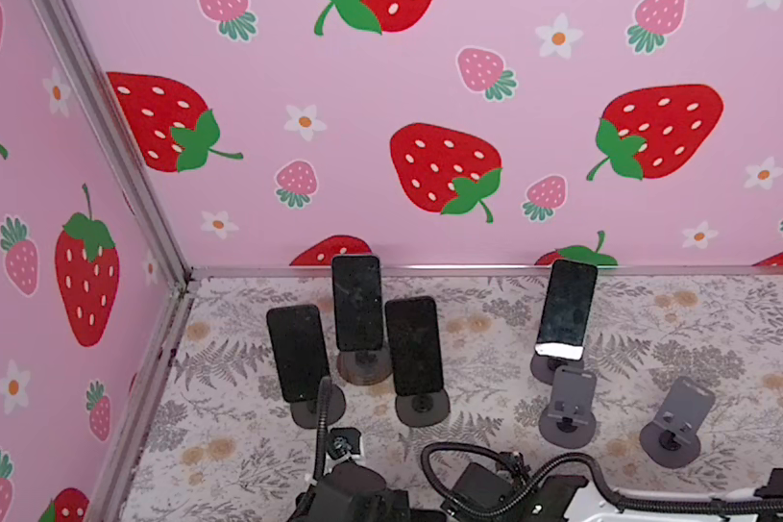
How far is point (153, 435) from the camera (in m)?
1.04
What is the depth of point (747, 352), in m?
1.12
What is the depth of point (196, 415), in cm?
104.7
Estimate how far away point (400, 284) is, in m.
1.23
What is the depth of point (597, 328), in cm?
115.9
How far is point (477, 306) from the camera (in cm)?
119.3
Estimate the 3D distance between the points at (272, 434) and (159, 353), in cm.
30.4
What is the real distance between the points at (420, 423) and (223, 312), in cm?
40.3
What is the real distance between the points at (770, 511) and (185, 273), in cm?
107.0
